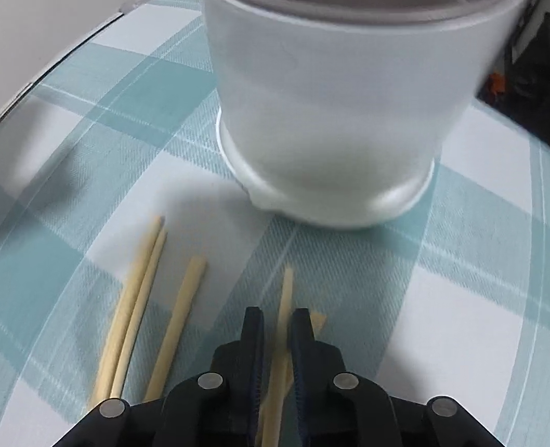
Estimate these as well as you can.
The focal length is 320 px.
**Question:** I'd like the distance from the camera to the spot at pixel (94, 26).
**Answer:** 78 cm

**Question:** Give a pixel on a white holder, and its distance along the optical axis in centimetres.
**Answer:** (346, 93), 8 cm

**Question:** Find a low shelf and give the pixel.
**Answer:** low shelf not visible

